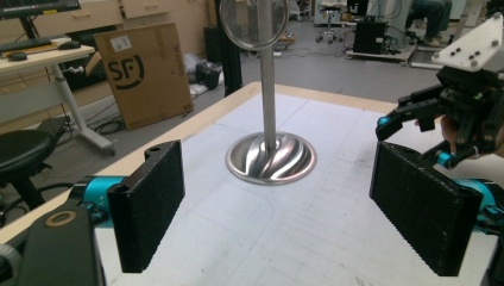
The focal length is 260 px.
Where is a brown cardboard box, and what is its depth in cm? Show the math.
Location: (140, 55)
Edge pixels: (134, 28), (162, 119)
Apparent size = sqrt((162 - 134)^2 + (119 - 28)^2) = 95 px
Physical size ≈ 63.6 cm
Depth = focal length * physical size / apparent size = 260 * 63.6 / 95 = 174.1 cm
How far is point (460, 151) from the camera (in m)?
0.276
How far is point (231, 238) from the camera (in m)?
0.295
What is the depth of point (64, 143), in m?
1.750
